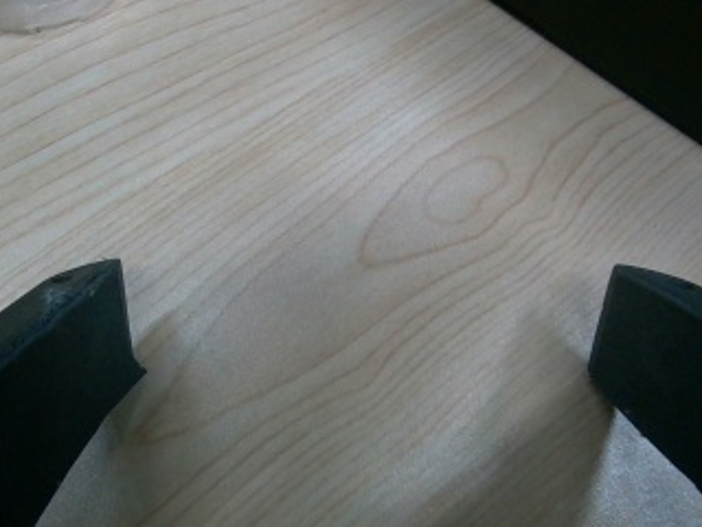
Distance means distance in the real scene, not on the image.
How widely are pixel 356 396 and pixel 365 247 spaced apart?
33mm

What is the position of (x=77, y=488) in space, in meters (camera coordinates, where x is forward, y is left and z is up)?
(0.083, 0.050, -0.041)

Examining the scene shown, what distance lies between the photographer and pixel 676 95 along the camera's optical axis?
0.123 metres

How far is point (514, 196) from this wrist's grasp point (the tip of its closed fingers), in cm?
4.4

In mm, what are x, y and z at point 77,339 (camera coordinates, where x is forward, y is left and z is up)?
(66, 40, -11)

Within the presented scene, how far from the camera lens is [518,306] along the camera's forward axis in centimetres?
10.4

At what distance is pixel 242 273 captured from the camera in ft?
0.339

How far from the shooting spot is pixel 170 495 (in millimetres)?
84

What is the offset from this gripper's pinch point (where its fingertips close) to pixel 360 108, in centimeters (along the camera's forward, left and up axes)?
(1.1, -0.1, 4.8)

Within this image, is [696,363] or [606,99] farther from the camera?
[606,99]

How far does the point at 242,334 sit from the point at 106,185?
5.1cm

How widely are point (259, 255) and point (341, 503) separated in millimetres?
53

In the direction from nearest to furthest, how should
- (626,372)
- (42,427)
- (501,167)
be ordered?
1. (42,427)
2. (626,372)
3. (501,167)

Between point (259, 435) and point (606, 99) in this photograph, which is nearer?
point (259, 435)

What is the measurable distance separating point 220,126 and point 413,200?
5.3cm

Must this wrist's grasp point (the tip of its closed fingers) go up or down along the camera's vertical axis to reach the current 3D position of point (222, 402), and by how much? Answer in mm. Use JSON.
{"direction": "down", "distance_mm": 20}

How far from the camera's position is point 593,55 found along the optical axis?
0.132 m

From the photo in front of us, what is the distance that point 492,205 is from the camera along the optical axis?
11.5 cm

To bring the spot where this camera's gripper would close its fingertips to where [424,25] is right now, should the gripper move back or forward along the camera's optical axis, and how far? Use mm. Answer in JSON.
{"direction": "forward", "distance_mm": 26}

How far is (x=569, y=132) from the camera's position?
0.126 m

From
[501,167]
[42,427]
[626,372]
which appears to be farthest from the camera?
[501,167]

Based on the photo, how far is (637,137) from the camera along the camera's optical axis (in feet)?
0.414

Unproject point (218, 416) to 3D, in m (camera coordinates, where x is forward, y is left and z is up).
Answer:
(0.091, 0.026, -0.030)

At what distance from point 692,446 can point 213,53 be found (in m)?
0.135

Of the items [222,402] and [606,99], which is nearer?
[222,402]

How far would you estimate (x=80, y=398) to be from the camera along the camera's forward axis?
0.067m

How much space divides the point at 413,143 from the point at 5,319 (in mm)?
94
